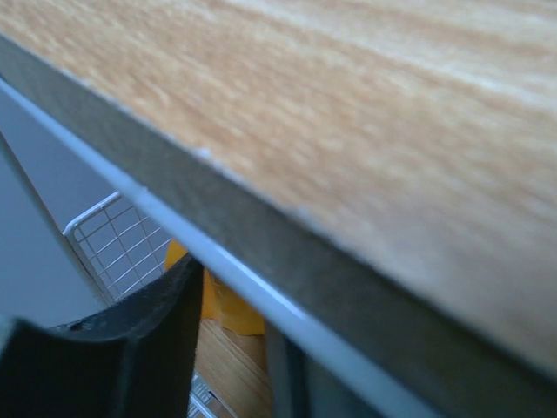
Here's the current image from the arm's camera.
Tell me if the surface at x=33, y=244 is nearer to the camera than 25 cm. no
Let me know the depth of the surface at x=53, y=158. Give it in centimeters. 28
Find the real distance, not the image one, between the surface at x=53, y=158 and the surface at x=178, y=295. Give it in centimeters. 25
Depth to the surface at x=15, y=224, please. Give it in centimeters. 31
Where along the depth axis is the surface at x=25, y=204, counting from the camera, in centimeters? 30
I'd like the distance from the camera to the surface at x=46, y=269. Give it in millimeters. 365
